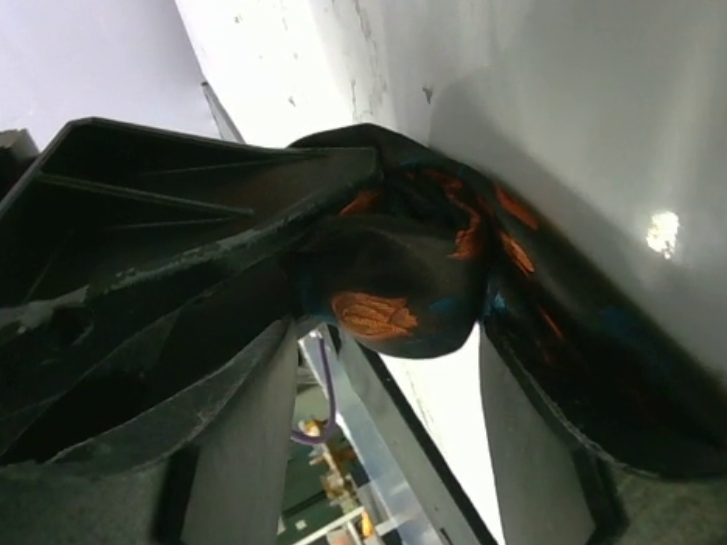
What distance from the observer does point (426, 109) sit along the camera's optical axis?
0.484ft

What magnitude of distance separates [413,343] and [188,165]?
7.5cm

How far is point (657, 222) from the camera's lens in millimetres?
86

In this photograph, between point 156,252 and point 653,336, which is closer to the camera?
point 653,336

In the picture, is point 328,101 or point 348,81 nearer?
point 348,81

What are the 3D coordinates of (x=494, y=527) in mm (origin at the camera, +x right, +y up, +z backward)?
(62, -120, -287)

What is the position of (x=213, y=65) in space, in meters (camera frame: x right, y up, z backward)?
(-0.131, 0.182, -0.533)

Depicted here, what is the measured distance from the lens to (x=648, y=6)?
0.071m

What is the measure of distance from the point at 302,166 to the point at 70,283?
5.9cm

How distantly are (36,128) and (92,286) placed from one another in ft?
2.236

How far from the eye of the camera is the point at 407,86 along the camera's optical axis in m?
0.152

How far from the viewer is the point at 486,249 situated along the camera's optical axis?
5.13 inches

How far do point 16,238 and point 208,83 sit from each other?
0.585 meters

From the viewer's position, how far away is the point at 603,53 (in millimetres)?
81

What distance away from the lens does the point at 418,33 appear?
0.435 feet

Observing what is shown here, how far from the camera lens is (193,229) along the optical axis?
0.141 m

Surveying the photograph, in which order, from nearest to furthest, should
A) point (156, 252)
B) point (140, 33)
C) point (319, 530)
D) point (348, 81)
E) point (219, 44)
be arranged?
point (156, 252)
point (348, 81)
point (219, 44)
point (140, 33)
point (319, 530)

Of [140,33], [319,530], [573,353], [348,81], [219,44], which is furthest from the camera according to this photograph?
[319,530]

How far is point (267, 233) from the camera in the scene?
5.38 inches

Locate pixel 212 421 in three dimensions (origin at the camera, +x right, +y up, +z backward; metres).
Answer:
(-0.021, -0.021, -0.087)

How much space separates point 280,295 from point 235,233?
1.21 inches

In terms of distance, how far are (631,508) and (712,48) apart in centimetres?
5.0

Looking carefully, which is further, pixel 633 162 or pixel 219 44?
pixel 219 44
